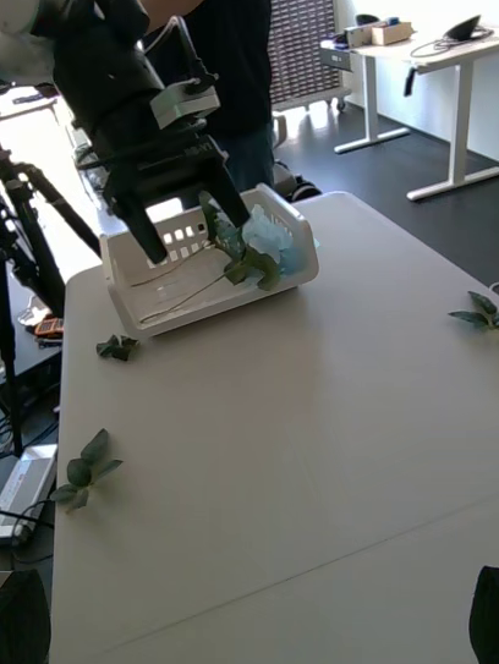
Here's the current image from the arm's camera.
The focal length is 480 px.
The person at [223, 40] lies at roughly 1.19 metres from the camera.
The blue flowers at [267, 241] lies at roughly 0.82 metres from the camera.
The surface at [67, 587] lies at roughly 0.52 metres from the camera.
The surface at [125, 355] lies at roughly 0.83 metres from the camera.
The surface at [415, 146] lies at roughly 3.40 metres from the camera.
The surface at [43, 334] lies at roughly 2.06 metres from the camera.
